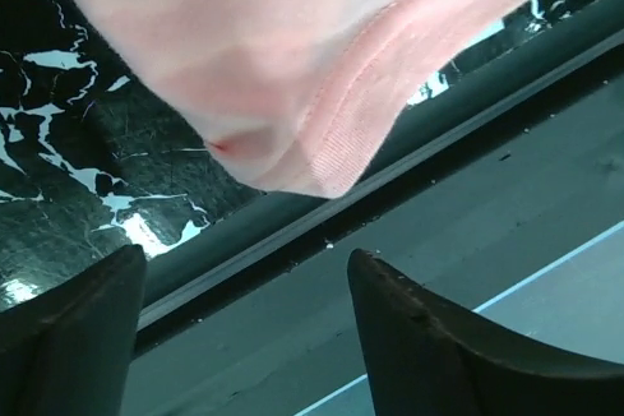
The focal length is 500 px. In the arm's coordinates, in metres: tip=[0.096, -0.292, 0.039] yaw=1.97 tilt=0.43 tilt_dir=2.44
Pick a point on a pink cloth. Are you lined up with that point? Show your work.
Pink cloth: pixel (286, 13)
Where the gripper would land: (214, 201)
Error right in the image ≈ 0.018 m
Error up in the image ≈ 0.065 m
Image right, in the arm's axes = (cos(yaw), sin(yaw)) = (cos(1.97), sin(1.97)) = (-0.389, 0.921)
Image up, in the arm's axes = (-sin(yaw), cos(yaw)) = (-0.921, -0.389)
Move = error right × image right + error up × image up = 0.018 × (-0.389, 0.921) + 0.065 × (-0.921, -0.389) = (-0.067, -0.009) m
New position = tip + move = (0.096, -0.292) + (-0.067, -0.009) = (0.029, -0.301) m
Distance to move = √((-0.067)² + (-0.009)²) = 0.068 m
Lined up (within 0.02 m)? 0.068 ≥ 0.02, so no
